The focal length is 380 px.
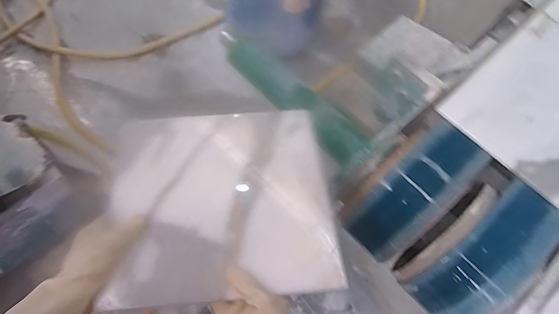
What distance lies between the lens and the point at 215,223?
0.50m

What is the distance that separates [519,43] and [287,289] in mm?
730

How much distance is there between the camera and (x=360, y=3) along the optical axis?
184.7cm

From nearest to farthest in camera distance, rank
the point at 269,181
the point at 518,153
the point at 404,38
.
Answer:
the point at 269,181 → the point at 518,153 → the point at 404,38

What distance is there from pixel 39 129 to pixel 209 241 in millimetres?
1371

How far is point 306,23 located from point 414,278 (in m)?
1.08

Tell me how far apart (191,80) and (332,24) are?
73.7 cm

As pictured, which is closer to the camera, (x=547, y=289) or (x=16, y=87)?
(x=547, y=289)

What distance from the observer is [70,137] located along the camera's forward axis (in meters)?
1.55

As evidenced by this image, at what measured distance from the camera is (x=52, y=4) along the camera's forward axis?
1.74m

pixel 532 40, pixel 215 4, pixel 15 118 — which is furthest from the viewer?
pixel 215 4

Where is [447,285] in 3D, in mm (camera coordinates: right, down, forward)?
(296, 227, 661)

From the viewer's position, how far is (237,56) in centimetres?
88.8

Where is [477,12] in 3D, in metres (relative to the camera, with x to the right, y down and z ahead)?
(0.665, -0.484, 1.313)

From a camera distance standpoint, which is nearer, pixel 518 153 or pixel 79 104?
pixel 518 153

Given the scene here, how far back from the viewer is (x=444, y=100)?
75.5cm

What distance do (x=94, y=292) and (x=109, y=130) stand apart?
4.346 ft

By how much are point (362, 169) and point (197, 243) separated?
0.38 m

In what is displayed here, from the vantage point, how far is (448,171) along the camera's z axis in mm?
700

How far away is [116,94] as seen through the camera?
1.62 m

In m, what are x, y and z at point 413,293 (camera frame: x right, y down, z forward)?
(0.257, 0.264, 0.720)

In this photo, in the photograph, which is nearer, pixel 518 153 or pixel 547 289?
pixel 547 289

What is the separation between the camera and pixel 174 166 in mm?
558
